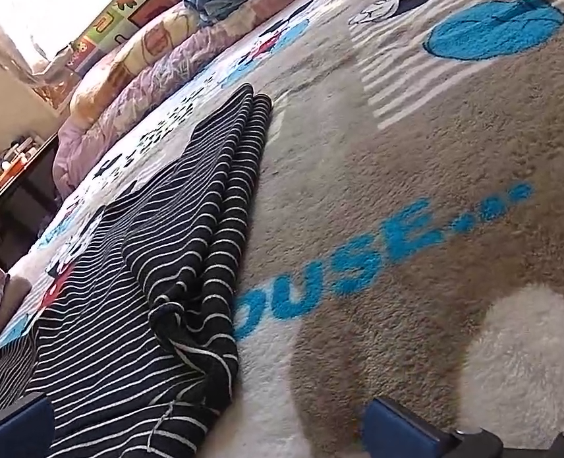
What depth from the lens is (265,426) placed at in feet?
0.535

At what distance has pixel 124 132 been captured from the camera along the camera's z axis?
4.818 ft

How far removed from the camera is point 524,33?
23.8 centimetres

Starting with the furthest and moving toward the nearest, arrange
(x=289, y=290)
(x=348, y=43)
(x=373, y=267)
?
(x=348, y=43), (x=289, y=290), (x=373, y=267)

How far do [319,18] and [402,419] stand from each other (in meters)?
0.657

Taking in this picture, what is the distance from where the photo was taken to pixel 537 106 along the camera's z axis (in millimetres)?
187

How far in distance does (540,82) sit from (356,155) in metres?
0.109

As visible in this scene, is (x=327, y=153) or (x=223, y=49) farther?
(x=223, y=49)

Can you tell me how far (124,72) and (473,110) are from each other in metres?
1.492

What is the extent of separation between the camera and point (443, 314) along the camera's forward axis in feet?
0.490

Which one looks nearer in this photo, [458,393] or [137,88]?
[458,393]

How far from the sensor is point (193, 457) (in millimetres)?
174

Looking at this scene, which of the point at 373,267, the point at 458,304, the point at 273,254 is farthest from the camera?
the point at 273,254

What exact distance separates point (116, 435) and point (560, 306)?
0.629 feet

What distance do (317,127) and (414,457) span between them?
0.281m

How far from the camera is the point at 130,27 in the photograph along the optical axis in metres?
1.764

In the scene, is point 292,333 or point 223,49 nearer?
point 292,333

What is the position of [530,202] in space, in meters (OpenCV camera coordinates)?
(0.086, -0.011, 0.155)

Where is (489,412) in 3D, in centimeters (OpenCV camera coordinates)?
(5.6, 4.6, 11.5)

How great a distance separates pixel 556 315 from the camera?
120 mm

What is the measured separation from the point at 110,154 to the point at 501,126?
4.464ft

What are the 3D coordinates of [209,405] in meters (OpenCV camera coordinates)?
(-0.028, 0.070, 0.185)

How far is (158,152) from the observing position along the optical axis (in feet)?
2.347
